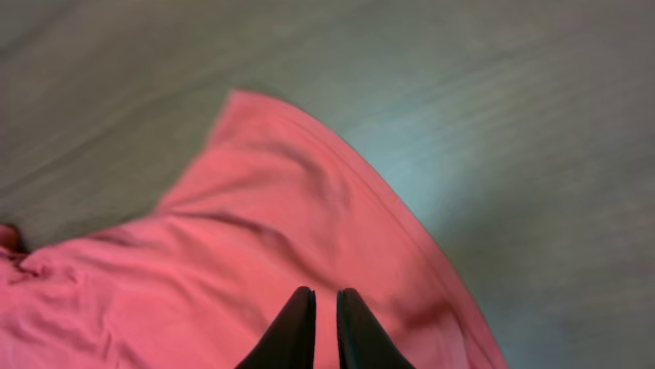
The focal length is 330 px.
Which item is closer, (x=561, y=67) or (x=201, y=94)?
(x=561, y=67)

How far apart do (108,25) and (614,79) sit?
0.460 m

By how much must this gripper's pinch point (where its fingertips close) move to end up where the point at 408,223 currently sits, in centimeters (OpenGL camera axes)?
(6.5, 0.4, -16.0)

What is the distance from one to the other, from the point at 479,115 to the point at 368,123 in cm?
8.2

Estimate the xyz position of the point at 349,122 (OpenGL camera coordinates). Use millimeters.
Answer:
(20, 49, -272)

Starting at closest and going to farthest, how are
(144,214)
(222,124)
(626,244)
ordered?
(626,244) → (222,124) → (144,214)

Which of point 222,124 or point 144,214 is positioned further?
point 144,214

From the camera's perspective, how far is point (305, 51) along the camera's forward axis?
0.938ft

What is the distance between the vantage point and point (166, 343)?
31.4 cm

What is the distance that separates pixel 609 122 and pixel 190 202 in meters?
0.333

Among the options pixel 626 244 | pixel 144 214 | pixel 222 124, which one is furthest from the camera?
pixel 144 214

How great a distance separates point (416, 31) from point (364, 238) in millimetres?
167

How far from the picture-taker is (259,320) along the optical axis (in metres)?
0.287

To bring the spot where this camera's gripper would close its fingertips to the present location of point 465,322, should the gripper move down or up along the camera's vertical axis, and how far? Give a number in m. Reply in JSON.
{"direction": "down", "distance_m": 0.066}

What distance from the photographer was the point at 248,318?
290 mm

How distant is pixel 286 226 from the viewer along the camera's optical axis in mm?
283

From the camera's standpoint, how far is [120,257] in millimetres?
327

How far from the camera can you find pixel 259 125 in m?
0.292

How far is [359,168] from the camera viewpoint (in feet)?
0.877

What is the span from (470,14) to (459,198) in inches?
5.43

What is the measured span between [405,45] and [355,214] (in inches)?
5.48

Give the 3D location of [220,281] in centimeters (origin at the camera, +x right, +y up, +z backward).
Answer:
(-9.4, -8.9, -29.9)

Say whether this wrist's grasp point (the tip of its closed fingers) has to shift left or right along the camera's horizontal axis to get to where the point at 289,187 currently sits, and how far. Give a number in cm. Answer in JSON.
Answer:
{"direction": "left", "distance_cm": 3.0}

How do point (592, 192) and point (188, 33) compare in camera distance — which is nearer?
point (592, 192)

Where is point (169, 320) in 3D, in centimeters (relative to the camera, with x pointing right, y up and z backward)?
(-14.8, -13.0, -31.4)

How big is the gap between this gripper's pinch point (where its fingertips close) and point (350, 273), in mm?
176

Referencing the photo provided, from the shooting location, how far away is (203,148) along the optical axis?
1.025 feet
